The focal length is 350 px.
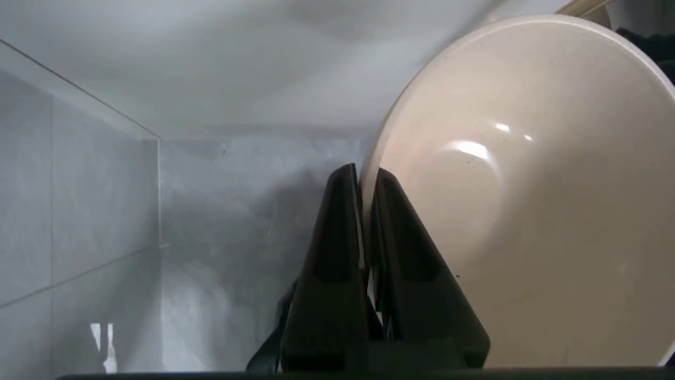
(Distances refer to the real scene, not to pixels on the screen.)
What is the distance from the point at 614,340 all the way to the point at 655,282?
0.03m

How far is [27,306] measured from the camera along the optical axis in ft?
1.10

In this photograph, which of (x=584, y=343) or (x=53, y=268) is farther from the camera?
(x=53, y=268)

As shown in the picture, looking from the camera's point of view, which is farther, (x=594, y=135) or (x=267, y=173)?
(x=267, y=173)

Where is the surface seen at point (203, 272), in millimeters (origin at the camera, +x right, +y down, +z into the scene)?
(-299, 177, 772)

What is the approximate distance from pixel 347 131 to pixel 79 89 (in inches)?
16.90

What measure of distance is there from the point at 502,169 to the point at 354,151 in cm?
67.2

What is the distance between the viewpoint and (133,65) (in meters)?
0.31

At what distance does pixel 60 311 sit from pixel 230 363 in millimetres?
489

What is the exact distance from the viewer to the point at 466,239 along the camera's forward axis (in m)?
0.17

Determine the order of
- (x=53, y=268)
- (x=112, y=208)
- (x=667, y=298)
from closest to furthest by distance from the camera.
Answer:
(x=667, y=298) → (x=53, y=268) → (x=112, y=208)

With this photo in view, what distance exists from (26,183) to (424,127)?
1.257 ft

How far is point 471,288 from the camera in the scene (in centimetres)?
16.9

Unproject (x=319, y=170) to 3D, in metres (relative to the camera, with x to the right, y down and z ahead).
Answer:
(-0.040, -0.056, 0.821)

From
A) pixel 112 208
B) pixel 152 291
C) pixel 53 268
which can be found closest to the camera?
pixel 53 268

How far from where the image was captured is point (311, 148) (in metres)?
0.82

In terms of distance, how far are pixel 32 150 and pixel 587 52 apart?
44.6cm

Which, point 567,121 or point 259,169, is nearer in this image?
point 567,121

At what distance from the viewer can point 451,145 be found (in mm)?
165

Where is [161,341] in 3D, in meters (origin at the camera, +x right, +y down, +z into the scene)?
(-0.388, 0.328, 0.762)

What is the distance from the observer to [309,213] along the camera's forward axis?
0.81m

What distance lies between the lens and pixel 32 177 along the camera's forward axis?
0.34 metres

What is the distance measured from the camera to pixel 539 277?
168 millimetres
